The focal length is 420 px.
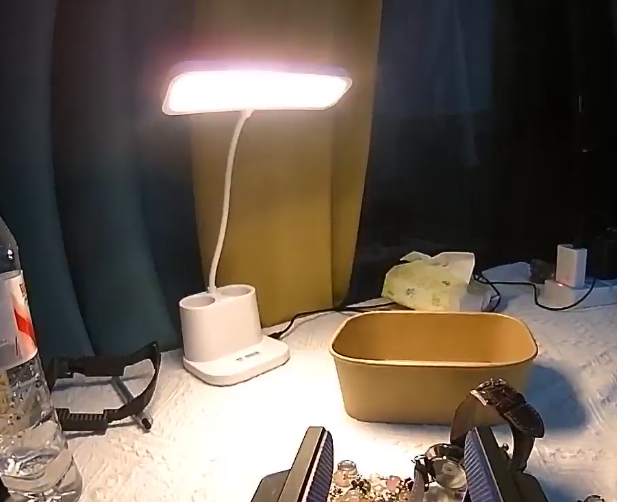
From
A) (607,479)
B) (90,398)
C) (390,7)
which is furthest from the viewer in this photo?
(390,7)

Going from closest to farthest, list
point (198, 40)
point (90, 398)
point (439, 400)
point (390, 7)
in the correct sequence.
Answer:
point (439, 400), point (90, 398), point (198, 40), point (390, 7)

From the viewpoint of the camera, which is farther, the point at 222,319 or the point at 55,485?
the point at 222,319

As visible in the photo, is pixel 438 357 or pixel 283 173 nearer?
pixel 438 357

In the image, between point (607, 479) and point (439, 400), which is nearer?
point (607, 479)

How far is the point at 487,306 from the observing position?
20.76 inches

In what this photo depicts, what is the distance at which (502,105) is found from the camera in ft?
3.886

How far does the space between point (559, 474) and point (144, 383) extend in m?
0.393

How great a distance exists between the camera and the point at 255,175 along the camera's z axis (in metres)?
0.498

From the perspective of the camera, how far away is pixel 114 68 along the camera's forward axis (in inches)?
16.05

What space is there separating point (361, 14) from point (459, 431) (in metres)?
0.487

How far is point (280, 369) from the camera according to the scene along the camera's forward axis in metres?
0.418

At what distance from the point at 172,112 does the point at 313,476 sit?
275 millimetres

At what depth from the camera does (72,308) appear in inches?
16.91

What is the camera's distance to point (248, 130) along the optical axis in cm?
48.3

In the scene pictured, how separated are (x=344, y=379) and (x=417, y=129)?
0.979 metres

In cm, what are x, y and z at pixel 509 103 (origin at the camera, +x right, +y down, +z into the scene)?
(61.3, -50.2, 119.4)

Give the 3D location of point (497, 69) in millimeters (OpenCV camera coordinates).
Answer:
(594, -642, 1237)

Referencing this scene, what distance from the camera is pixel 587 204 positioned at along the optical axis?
983mm

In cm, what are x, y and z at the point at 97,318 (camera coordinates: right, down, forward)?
(-25.5, 6.7, 45.5)

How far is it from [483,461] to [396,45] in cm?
145.8

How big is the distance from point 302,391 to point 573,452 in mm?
238

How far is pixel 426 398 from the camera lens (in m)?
0.285
